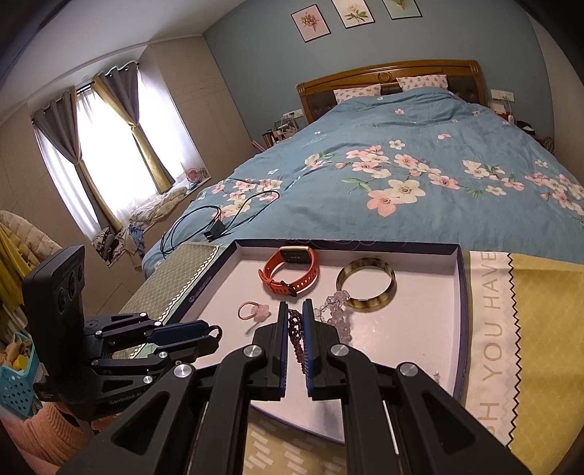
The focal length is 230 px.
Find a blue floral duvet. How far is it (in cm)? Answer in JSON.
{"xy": [422, 165], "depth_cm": 55.5}
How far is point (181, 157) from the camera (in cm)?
229.9
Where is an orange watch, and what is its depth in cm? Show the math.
Location: (292, 254)
Edge pixels: (271, 290), (312, 249)
Size in pixels = sqrt((312 - 271)^2 + (290 - 249)^2) = 58 px
Real size ≈ 6.7 cm
Depth = focal length * real size / size in pixels = 230 * 6.7 / 58 = 26.6 cm
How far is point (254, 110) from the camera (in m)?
2.34
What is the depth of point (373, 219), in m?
0.41
